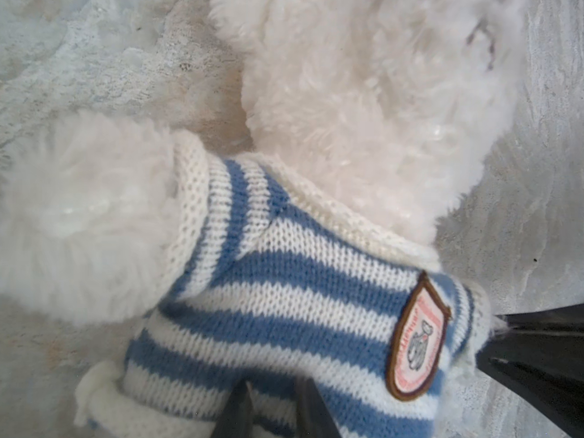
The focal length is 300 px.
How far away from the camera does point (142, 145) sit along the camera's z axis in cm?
7.6

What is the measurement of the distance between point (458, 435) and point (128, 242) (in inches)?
9.83

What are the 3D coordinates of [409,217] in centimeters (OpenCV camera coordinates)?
(4.1, 0.0, 10.8)

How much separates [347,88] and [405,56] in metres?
0.02

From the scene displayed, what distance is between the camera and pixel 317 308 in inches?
3.58

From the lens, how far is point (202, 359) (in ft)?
0.27

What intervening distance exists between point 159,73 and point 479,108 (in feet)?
0.49

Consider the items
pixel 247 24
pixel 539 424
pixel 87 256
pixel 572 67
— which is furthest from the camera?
pixel 572 67

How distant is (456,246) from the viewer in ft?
0.79

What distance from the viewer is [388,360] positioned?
0.10 m

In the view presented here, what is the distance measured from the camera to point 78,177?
6.6cm

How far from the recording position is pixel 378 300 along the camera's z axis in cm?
9.9

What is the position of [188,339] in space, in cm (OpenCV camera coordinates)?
(-3.0, 3.2, 8.4)

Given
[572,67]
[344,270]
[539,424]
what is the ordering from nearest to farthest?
[344,270], [539,424], [572,67]

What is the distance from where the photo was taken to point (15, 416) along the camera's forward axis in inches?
4.45

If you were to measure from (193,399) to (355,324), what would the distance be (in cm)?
5.1

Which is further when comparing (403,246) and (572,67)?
(572,67)

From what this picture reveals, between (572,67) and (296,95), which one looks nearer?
(296,95)

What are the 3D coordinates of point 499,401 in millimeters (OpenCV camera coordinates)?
(157, 129, 237)

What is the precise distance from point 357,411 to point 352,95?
0.09 m

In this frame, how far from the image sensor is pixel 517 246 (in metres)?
0.28

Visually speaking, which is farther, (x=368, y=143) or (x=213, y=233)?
(x=368, y=143)
